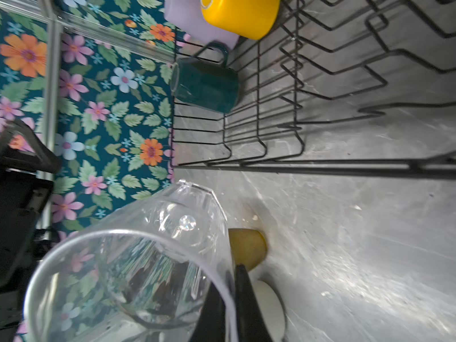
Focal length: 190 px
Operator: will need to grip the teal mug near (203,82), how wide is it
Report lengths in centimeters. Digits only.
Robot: 11.9
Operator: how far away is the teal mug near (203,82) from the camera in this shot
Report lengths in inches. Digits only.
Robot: 13.1
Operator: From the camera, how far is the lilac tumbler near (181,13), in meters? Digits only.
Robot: 0.326
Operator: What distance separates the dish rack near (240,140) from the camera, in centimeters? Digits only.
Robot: 40.0
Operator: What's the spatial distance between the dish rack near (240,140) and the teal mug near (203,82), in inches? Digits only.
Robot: 5.1
